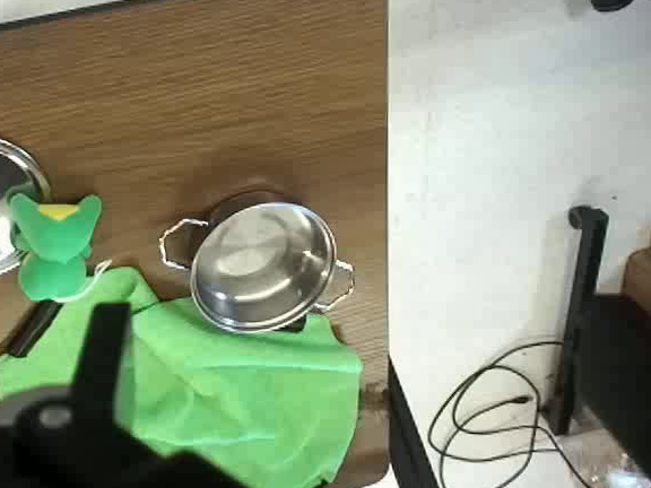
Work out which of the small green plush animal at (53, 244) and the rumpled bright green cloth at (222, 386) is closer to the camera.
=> The small green plush animal
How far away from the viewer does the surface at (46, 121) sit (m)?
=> 0.473 m
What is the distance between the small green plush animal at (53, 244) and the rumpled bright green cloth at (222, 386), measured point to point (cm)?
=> 17.1 cm
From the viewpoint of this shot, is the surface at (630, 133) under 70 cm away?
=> No
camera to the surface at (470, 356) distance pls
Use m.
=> 1.632 m
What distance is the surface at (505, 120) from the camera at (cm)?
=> 137.3 cm
